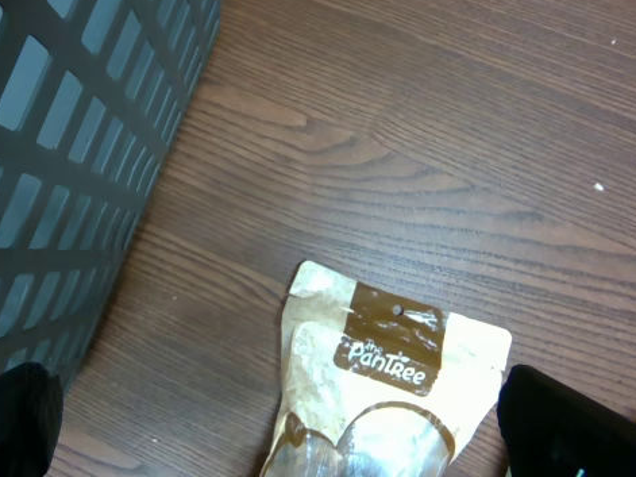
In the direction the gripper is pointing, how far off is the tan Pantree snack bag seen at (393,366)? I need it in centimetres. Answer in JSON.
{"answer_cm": 15.8}
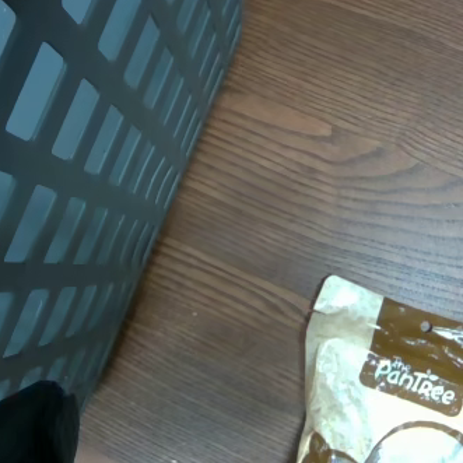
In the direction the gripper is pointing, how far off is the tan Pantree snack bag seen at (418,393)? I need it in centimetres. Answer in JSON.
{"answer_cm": 15.5}
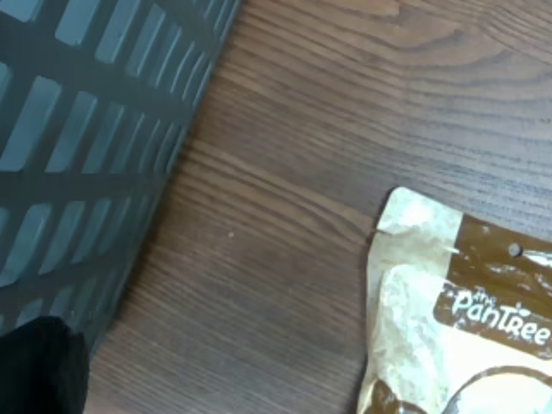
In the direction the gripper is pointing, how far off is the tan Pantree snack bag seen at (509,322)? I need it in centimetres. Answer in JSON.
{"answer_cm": 15.8}
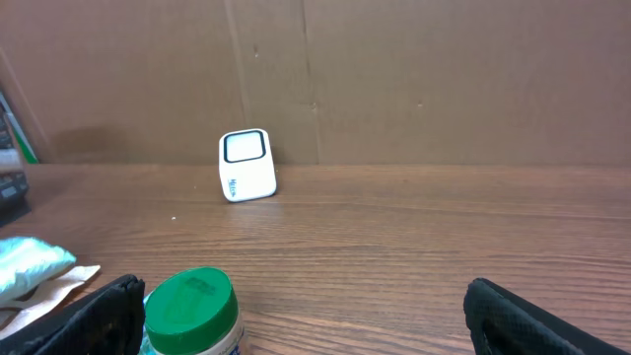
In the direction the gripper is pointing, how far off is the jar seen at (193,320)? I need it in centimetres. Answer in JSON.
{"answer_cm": 8.6}
